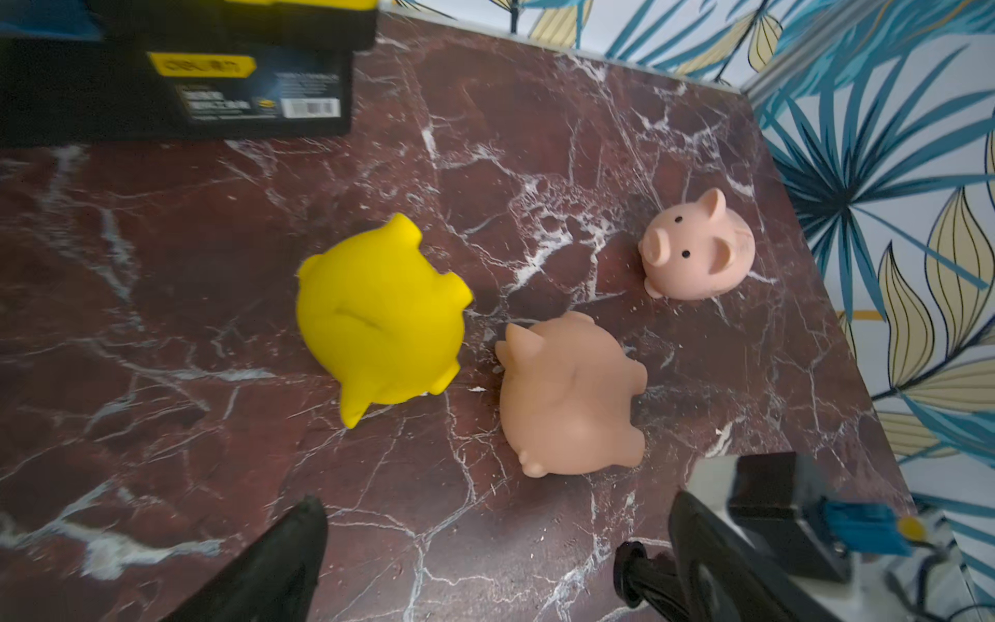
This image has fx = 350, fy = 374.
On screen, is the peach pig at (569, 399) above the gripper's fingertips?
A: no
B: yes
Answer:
B
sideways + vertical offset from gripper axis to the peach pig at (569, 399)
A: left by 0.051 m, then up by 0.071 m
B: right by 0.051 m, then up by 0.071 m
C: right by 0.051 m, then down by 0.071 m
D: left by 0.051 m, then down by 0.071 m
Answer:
C
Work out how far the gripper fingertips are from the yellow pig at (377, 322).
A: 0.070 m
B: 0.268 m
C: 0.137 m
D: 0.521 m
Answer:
C
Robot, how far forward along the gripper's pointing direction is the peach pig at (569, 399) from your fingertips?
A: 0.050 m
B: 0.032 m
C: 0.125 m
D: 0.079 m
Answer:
C
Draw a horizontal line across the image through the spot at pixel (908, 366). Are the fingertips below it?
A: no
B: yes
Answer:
B
